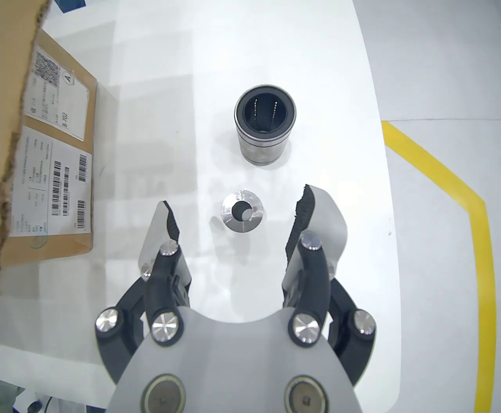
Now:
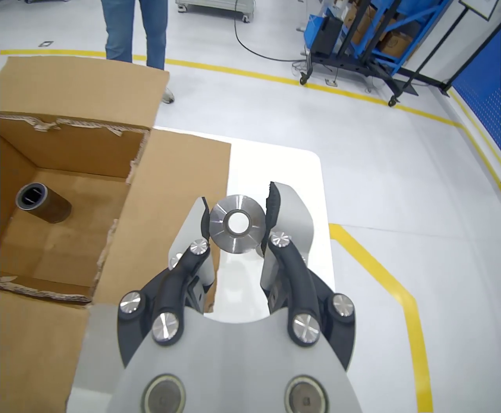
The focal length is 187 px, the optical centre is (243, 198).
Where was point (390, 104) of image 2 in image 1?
out of view
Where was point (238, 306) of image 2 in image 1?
[225, 242]
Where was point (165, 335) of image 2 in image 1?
on the gripper
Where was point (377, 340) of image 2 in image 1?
[435, 252]
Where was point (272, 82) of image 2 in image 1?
out of view
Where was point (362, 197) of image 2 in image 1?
[417, 78]
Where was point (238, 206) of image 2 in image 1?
moved
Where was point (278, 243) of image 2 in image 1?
moved
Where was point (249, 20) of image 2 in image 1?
out of view
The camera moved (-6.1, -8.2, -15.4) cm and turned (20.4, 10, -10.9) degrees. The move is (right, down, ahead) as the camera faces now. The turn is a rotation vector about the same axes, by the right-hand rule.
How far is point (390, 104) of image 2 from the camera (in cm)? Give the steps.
Match in image 1: out of view, so can't triangulate
Depth by eye ≈ 181.6 cm
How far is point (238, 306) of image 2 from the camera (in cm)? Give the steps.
Match in image 1: (225, 242)
Lens distortion: small
With the camera's turn undone = (225, 242) rotated by (-20.4, -10, 10.9) degrees = (168, 317)
Parallax in x = 168 - 238 = -70 px
Pixels from centre = 168 - 243 = -75 px
Depth = (focal length · move right - pixels from centre · move ahead) / parallax = (187 · (-6.1) - (-75) · (-15.4)) / (-70) = (-1140.7 - 1155) / (-70) = -2295.7 / (-70) = 32.8 cm
